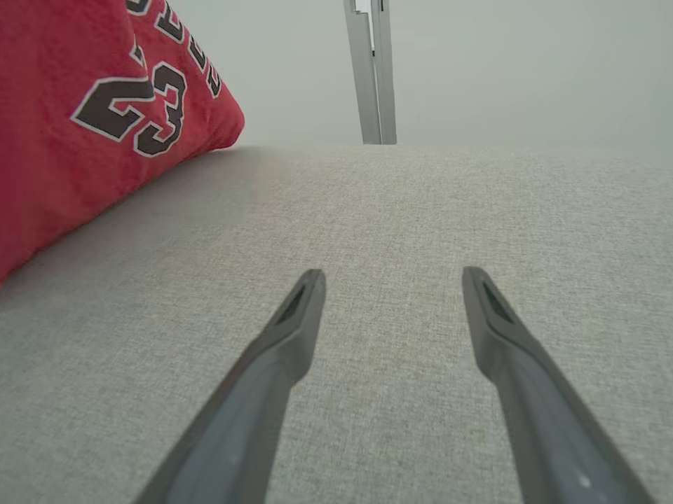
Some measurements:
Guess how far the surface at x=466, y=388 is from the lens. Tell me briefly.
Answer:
The camera is 5.8 inches from the surface at x=466, y=388.
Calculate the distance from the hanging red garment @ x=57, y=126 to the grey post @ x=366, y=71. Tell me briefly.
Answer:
About 20.2 inches, straight-line.
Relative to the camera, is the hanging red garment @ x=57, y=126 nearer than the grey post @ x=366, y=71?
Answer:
Yes.
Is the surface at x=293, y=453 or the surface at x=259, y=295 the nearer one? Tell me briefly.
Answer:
Pretty sure it's the surface at x=293, y=453.
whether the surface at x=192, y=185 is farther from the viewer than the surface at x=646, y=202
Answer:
Yes.
